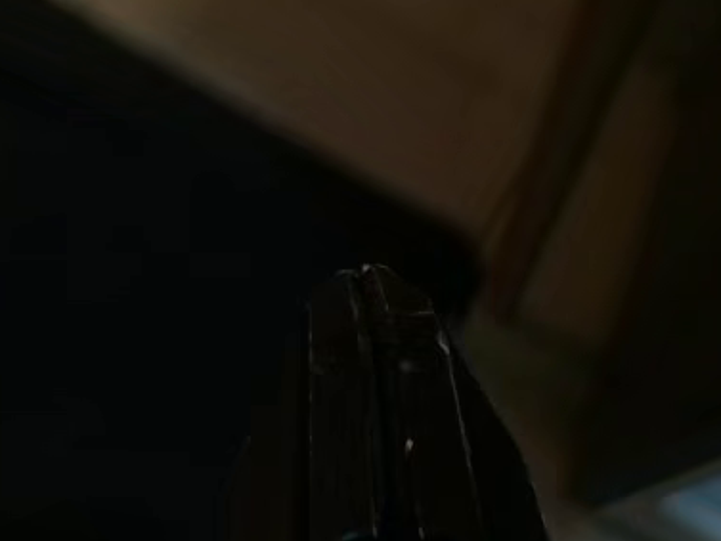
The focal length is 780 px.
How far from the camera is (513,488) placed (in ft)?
0.263

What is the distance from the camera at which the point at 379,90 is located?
2.665 feet

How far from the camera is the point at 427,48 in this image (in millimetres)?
851

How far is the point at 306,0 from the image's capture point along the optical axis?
2.789ft

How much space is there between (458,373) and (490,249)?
64.6cm

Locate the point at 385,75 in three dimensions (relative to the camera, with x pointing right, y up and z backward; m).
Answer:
(0.027, 0.207, -0.822)

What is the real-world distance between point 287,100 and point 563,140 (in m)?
0.304

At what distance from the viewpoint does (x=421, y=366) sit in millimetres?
85

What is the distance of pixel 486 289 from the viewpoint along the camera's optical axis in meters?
0.696

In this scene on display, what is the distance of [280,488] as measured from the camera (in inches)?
2.89

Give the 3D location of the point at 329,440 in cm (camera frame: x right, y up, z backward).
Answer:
(-0.3, -1.6, -7.4)

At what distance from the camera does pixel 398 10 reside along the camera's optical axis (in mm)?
871

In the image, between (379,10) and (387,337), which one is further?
(379,10)

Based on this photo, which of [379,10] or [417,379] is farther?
[379,10]

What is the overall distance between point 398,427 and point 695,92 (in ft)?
2.799

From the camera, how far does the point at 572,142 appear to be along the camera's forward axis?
0.580 metres

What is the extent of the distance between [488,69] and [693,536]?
20.00 inches

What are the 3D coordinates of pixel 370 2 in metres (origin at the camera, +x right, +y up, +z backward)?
(0.011, 0.302, -0.868)

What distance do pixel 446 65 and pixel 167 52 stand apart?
0.298m
